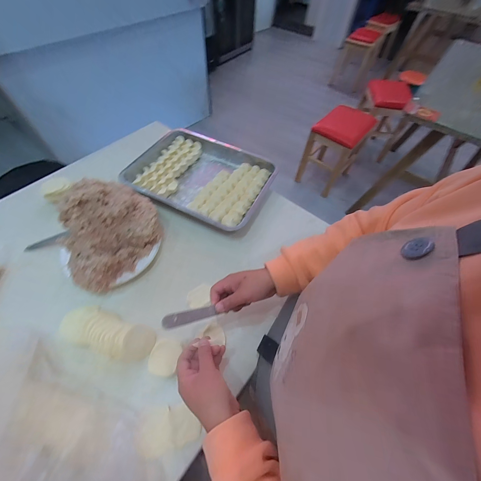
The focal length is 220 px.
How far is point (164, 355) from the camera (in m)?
0.413
